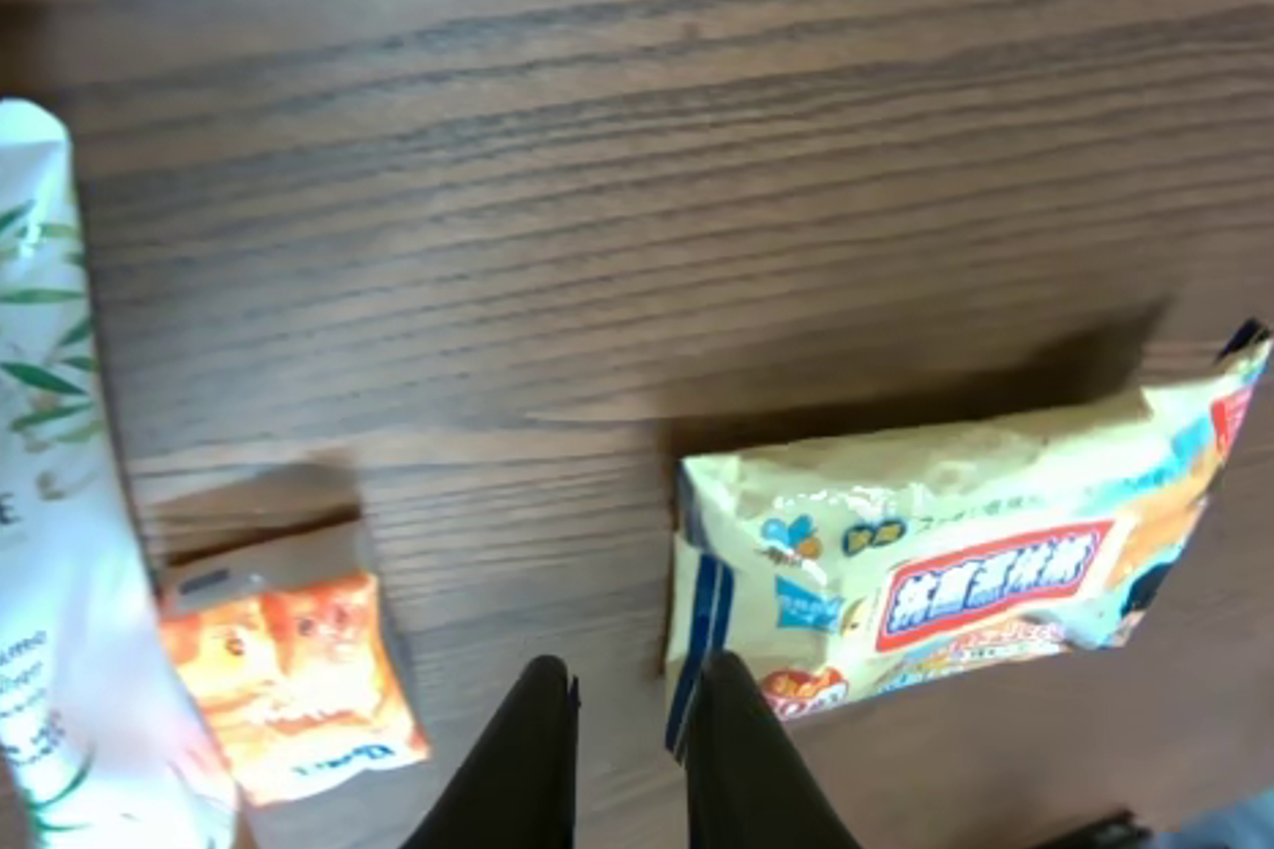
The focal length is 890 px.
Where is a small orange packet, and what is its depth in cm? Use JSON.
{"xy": [282, 672], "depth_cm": 21.8}
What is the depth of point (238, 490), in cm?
22.3
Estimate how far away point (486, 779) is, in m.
0.067
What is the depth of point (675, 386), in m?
0.261
